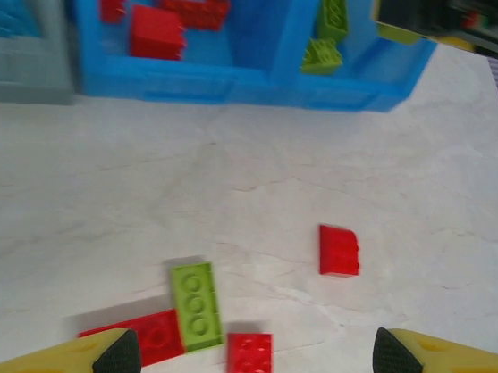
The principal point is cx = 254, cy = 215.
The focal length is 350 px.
vector from the fingertips to the small red four-stud square, camera axes (x right, y down, z forward), in inches?

(-0.2, 2.7, 6.7)

